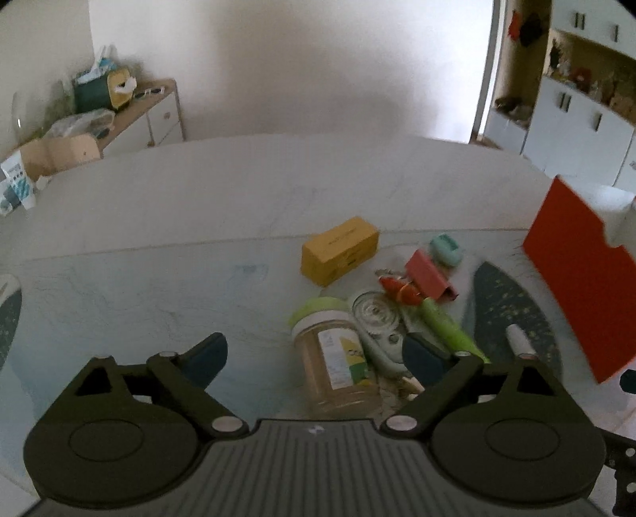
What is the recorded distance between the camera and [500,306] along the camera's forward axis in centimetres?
24.1

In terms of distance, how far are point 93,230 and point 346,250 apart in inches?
12.88

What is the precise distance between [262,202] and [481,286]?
26.0 cm

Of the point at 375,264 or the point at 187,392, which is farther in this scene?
the point at 375,264

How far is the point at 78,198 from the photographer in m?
0.371

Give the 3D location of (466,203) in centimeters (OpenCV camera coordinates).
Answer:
(20.5, -8.4, 36.1)

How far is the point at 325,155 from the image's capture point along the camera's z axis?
438 mm

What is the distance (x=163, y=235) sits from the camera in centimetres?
30.3

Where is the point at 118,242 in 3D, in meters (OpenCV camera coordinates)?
(-0.233, -0.027, 0.296)

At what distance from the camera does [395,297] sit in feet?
0.722

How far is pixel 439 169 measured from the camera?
426mm

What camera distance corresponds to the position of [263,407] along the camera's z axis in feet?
0.600

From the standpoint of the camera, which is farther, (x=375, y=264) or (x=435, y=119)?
(x=435, y=119)

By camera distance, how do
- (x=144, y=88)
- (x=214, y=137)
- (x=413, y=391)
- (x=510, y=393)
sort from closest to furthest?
(x=510, y=393) → (x=413, y=391) → (x=144, y=88) → (x=214, y=137)

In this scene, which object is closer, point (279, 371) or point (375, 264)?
point (279, 371)

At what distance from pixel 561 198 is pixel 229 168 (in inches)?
16.99

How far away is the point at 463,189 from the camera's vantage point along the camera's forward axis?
1.269ft

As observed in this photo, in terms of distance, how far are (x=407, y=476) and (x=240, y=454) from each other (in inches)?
1.23

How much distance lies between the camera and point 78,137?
0.439 meters

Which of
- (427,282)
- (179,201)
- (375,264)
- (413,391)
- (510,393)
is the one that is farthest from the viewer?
(179,201)

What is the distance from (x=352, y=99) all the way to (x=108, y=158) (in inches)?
34.60

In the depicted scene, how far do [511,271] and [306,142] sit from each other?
0.367 m

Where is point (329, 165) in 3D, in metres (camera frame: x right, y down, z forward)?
(0.021, -0.145, 0.415)
